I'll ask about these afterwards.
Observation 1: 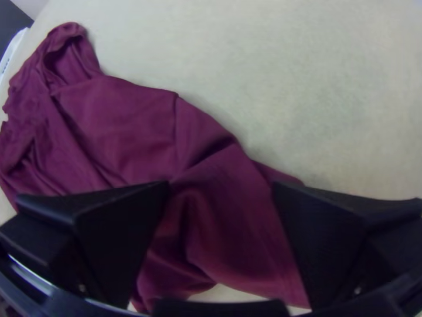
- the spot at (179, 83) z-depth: 16.4 cm
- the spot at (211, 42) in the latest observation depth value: 16.3 cm
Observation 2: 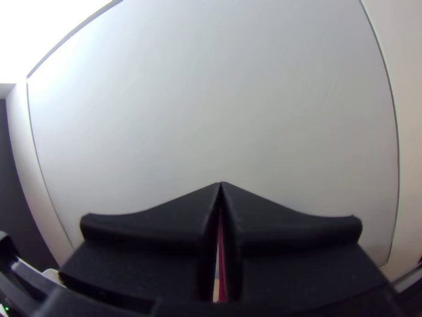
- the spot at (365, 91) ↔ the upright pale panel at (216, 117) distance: 54.2 cm
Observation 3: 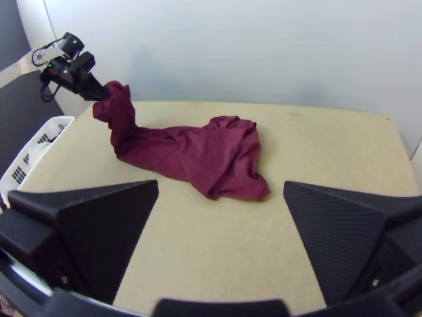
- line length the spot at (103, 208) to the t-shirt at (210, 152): 35.4 cm
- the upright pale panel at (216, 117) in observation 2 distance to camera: 65.6 cm
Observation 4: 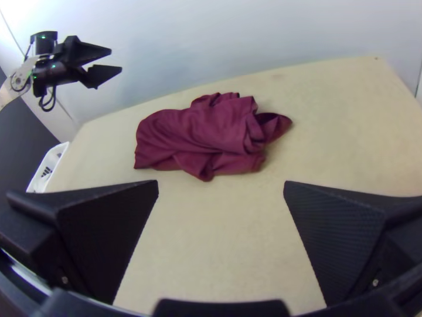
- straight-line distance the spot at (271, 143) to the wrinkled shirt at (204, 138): 12.1 cm
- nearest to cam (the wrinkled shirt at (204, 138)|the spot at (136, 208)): The spot at (136, 208)
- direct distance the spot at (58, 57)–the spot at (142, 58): 43.1 cm
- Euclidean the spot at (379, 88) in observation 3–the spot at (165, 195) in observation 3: 70.8 cm
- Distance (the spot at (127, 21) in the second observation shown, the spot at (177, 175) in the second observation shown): 66.0 cm
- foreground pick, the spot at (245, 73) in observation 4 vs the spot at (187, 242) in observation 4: The spot at (187, 242) in observation 4
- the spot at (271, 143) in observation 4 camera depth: 34.5 cm
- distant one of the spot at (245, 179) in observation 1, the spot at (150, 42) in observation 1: The spot at (150, 42) in observation 1
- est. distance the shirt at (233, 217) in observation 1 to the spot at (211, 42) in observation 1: 14.8 cm
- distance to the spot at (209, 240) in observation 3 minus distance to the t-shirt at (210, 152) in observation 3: -8.2 cm
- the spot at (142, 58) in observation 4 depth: 65.7 cm
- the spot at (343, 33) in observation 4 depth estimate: 42.4 cm
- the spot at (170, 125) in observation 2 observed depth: 69.5 cm
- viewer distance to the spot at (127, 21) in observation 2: 63.2 cm
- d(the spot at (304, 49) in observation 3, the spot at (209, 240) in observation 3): 56.2 cm
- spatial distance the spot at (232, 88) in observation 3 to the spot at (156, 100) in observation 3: 37.5 cm
